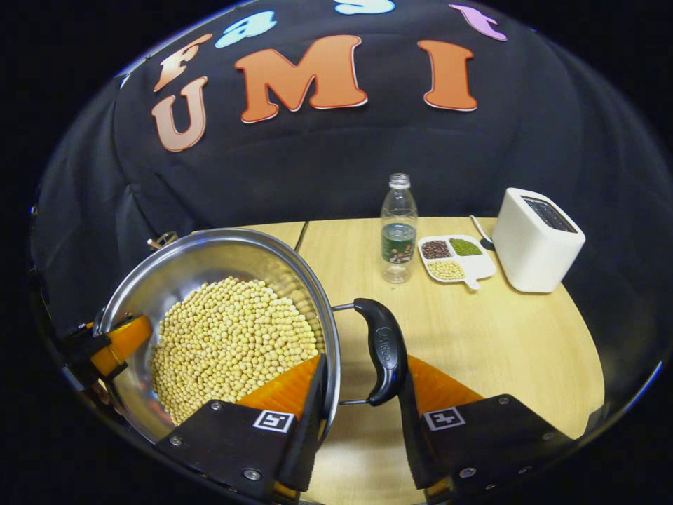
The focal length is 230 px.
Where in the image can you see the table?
(488, 337)

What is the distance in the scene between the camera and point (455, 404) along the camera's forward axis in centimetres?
6.9

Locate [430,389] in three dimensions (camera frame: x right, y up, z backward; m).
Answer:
(0.045, -0.073, -0.085)

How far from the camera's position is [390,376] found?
0.359ft

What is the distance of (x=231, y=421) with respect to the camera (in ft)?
0.19

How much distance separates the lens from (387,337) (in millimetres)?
128

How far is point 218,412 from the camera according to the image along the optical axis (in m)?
0.06

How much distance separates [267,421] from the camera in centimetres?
6.2

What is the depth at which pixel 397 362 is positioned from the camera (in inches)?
4.55

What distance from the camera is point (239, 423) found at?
5.8 centimetres

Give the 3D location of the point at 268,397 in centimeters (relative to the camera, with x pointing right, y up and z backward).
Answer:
(-3.4, -7.7, -8.6)
